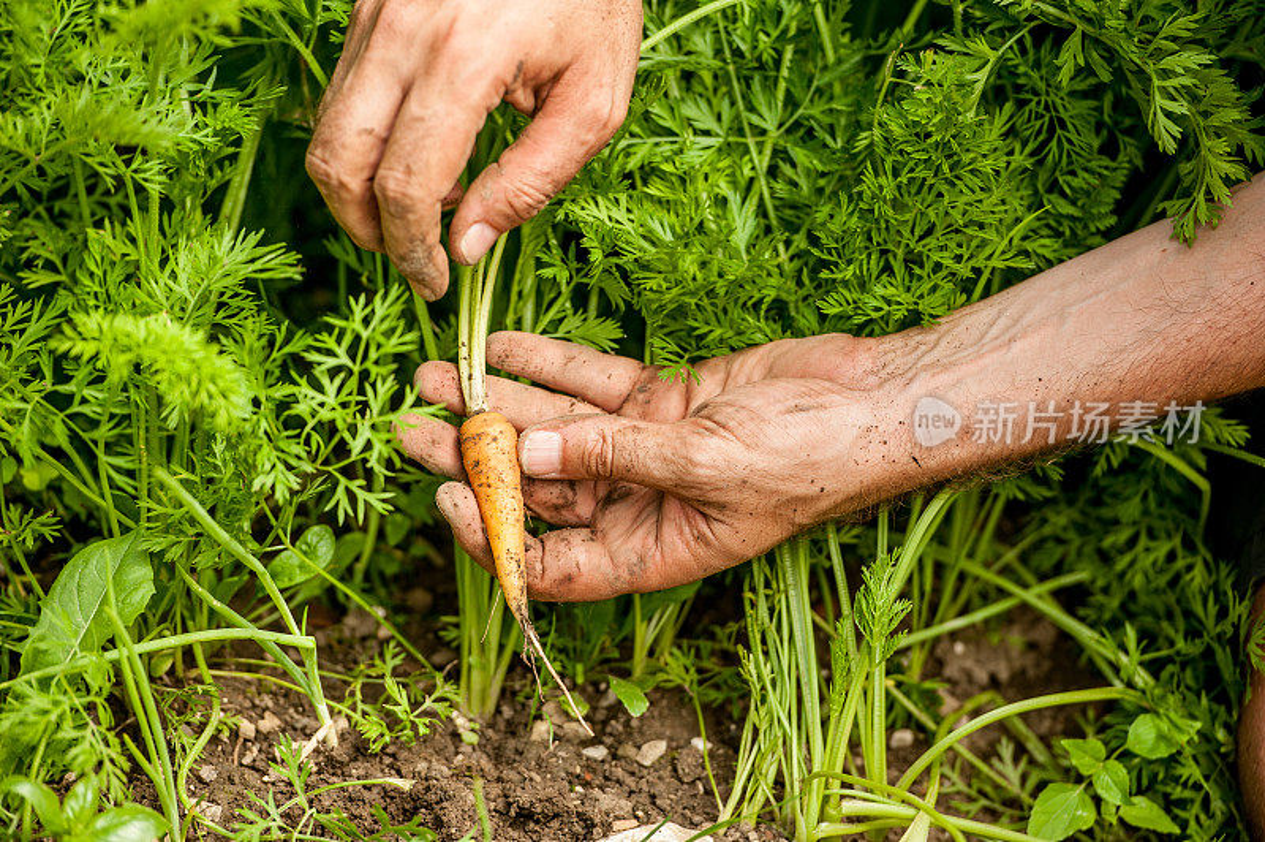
What's the minimum gripper opening that fits around the carrot near (495, 456), in millimeters?
=> 20 millimeters
Compute the depth of the carrot near (495, 456) in camera coordinates. I need it in millimeters.
=> 555 millimeters
